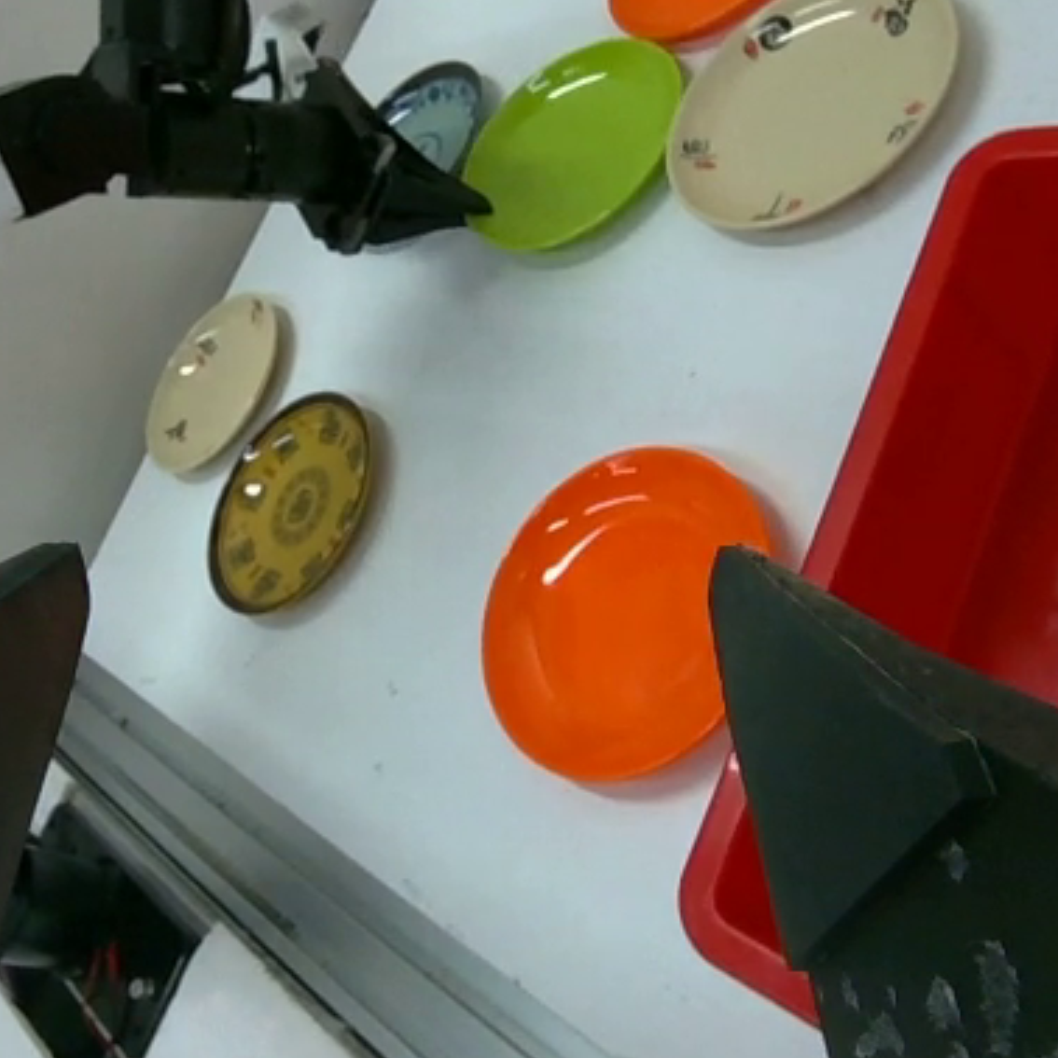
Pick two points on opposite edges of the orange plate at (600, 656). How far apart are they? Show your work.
Physical size ≈ 14.9 cm
Opposite edges: (573, 775), (662, 448)
Size in pixels = √((662 − 573)² + (775 − 448)²) = 339 px
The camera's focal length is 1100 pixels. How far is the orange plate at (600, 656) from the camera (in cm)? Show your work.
Distance from the camera = focal length × physical size / size in pixels = 1100 × 14.9 / 339 = 48.3 cm
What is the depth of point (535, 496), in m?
0.56
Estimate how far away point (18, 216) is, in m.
0.51
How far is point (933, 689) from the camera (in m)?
0.09
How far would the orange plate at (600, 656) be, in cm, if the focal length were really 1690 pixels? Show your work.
Distance from the camera = focal length × physical size / size in pixels = 1690 × 14.9 / 339 = 74.3 cm
